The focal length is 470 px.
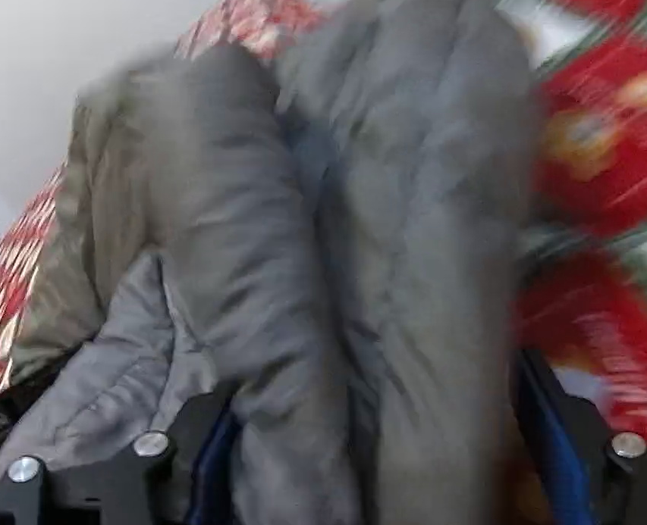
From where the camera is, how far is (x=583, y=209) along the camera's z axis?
16.5 cm

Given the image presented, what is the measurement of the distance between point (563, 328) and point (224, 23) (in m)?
1.079

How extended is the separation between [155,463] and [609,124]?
214 millimetres

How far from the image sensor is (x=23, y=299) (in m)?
0.768

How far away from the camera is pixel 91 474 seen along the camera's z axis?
0.072 m

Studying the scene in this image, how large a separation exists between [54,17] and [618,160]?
2567 millimetres

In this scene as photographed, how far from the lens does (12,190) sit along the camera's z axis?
7.757ft

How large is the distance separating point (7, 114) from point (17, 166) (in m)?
0.327

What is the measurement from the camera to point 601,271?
0.485 feet

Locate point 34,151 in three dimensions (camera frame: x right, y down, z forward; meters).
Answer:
(-1.691, -0.602, 2.257)

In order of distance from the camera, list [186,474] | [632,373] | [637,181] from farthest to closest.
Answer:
[637,181]
[632,373]
[186,474]

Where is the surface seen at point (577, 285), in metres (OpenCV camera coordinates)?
(0.092, 0.010, 0.151)

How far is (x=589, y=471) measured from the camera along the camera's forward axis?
6.6 cm

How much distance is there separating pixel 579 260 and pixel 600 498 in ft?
0.379

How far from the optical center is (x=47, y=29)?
187.5 centimetres

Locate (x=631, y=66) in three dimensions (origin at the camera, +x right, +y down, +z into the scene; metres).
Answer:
(0.154, -0.099, 0.182)

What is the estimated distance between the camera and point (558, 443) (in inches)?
3.05

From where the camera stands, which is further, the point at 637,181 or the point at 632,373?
the point at 637,181

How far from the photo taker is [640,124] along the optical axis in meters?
0.165

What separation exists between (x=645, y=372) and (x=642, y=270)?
39 mm

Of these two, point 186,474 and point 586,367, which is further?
point 586,367

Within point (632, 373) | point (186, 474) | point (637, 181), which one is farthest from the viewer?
point (637, 181)
